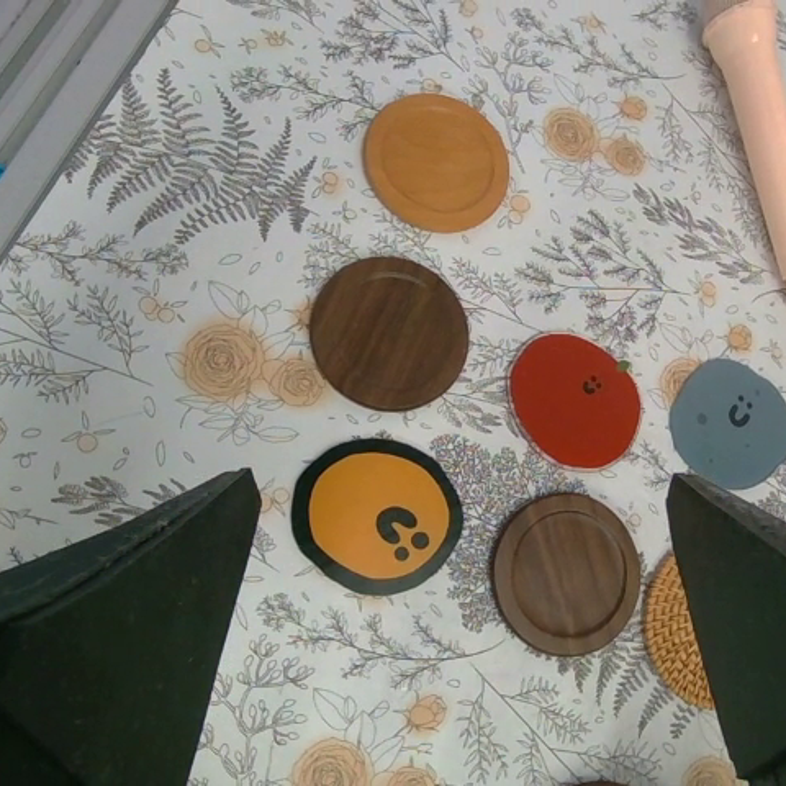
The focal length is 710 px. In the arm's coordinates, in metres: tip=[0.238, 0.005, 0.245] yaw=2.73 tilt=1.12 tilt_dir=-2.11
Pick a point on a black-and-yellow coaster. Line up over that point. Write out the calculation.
Black-and-yellow coaster: at (377, 503)
Going straight down, the gripper lands at: (344, 533)
Gap right in the picture: about 0.018 m
Gap up in the picture: about 0.017 m
Picture right, in the arm's axes = (cos(yaw), sin(yaw)) = (cos(2.73), sin(2.73)) = (-0.916, 0.400)
Picture up, in the arm's axes = (-sin(yaw), cos(yaw)) = (-0.400, -0.916)
Move = gap right * picture right + gap up * picture up = 0.018 * (-0.916, 0.400) + 0.017 * (-0.400, -0.916) = (-0.023, -0.008) m
New position = tip + move = (0.238, 0.005) + (-0.023, -0.008) = (0.215, -0.003) m
Distance to move = sqrt((-0.023)^2 + (-0.008)^2) = 0.024 m
Lined up already (within 0.02 m)? 0.024 >= 0.02, so no
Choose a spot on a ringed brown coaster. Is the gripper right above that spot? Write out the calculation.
Ringed brown coaster: at (387, 326)
Going straight down, the gripper lands at: (344, 533)
Gap right in the picture: about 0.019 m
Gap up in the picture: about 0.114 m
Picture right, in the arm's axes = (cos(yaw), sin(yaw)) = (cos(2.73), sin(2.73)) = (-0.916, 0.400)
Picture up, in the arm's axes = (-sin(yaw), cos(yaw)) = (-0.400, -0.916)
Move = gap right * picture right + gap up * picture up = 0.019 * (-0.916, 0.400) + 0.114 * (-0.400, -0.916) = (-0.063, -0.097) m
New position = tip + move = (0.238, 0.005) + (-0.063, -0.097) = (0.175, -0.092) m
Distance to move = sqrt((-0.063)^2 + (-0.097)^2) = 0.116 m
Lined up (within 0.02 m)? 0.116 >= 0.02, so no
